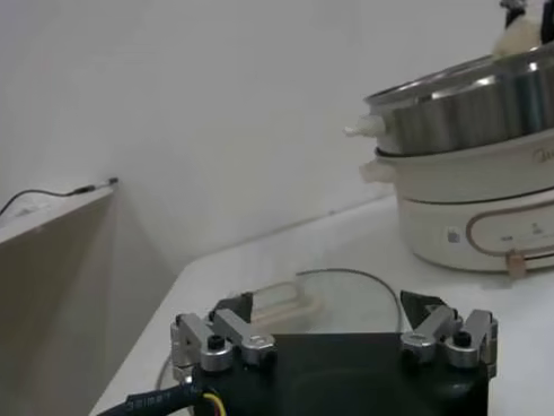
distance camera the spot at pixel 358,71
Answer:
From the viewpoint of this photo, the spot at pixel 358,71 is 72.6 cm away.
I'd like to know which is nearer the camera: the spot at pixel 168,114 or the spot at pixel 40,397.
Answer:
Between the spot at pixel 168,114 and the spot at pixel 40,397, the one closer to the camera is the spot at pixel 168,114.
How far back from the lens is the spot at pixel 108,301?
Answer:
The range from the camera to the spot at pixel 108,301 is 88.2 cm.
Quick one: depth of the spot at pixel 378,74?
Answer:
The spot at pixel 378,74 lies at roughly 72.5 cm from the camera.
Any idea how far the spot at pixel 378,74 is from the spot at pixel 358,71?
Answer:
The Euclidean distance from the spot at pixel 378,74 to the spot at pixel 358,71 measures 4.1 cm.
Ranking the spot at pixel 213,127 and the spot at pixel 71,310 by distance from the camera, which comes out farther?
Answer:
Of the spot at pixel 213,127 and the spot at pixel 71,310, the one with the larger depth is the spot at pixel 71,310.
